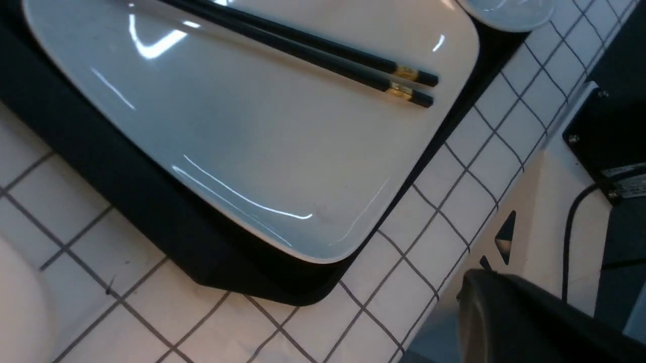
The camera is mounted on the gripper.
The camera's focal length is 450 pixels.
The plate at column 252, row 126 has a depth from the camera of 28.4 cm.
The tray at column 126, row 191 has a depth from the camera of 23.0 cm.
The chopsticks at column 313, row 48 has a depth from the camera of 30.9 cm.
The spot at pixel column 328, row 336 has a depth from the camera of 29.2 cm.
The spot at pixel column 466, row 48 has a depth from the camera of 35.1 cm.
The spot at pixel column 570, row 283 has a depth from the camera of 44.8 cm.
